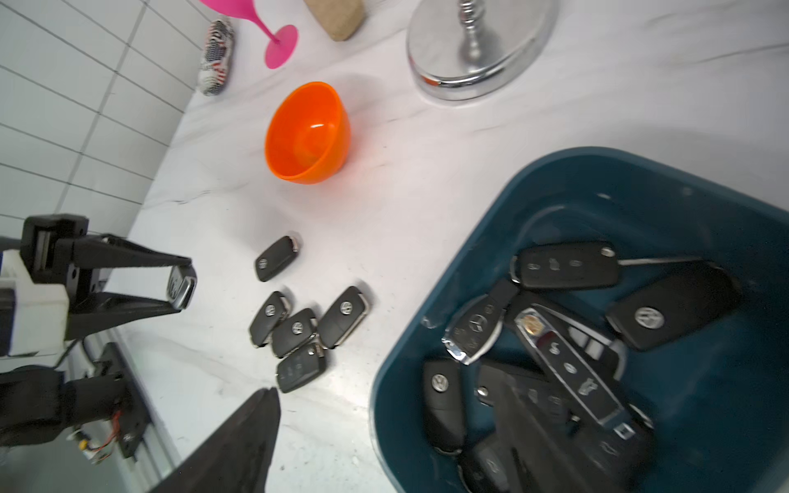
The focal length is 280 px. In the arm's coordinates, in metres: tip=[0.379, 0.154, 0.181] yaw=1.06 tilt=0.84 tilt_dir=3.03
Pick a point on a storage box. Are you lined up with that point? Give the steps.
Storage box: at (641, 179)
Spot straight below the gripper: (458, 365)
Offset right in the picture ≈ 0.125 m
Offset up in the picture ≈ 0.107 m
Picture right, in the arm's axes = (cos(yaw), sin(yaw)) = (cos(1.06), sin(1.06)) = (0.489, 0.872)
Picture up, in the arm's axes = (-sin(yaw), cos(yaw)) = (-0.872, 0.489)
Move = offset right × picture right + offset up × picture up = 0.125 × (0.489, 0.872) + 0.107 × (-0.872, 0.489) = (-0.032, 0.161) m
New position = tip + move = (0.379, 0.154) + (-0.032, 0.161) = (0.347, 0.315) m
Length of the move = √((-0.032)² + 0.161²) = 0.164 m
Lined up (within 0.02 m)? 0.164 ≥ 0.02, so no
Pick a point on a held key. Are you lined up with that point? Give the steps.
Held key: at (181, 290)
Spot straight below the gripper: (458, 365)
Offset right in the picture ≈ -0.238 m
Offset up in the picture ≈ 0.058 m
Picture right, in the arm's axes = (cos(yaw), sin(yaw)) = (cos(1.06), sin(1.06)) = (0.489, 0.872)
Picture up, in the arm's axes = (-sin(yaw), cos(yaw)) = (-0.872, 0.489)
Move = offset right × picture right + offset up × picture up = -0.238 × (0.489, 0.872) + 0.058 × (-0.872, 0.489) = (-0.167, -0.179) m
New position = tip + move = (0.379, 0.154) + (-0.167, -0.179) = (0.212, -0.025) m
Length of the move = √((-0.167)² + (-0.179)²) = 0.245 m
Lined up (within 0.02 m)? 0.245 ≥ 0.02, so no
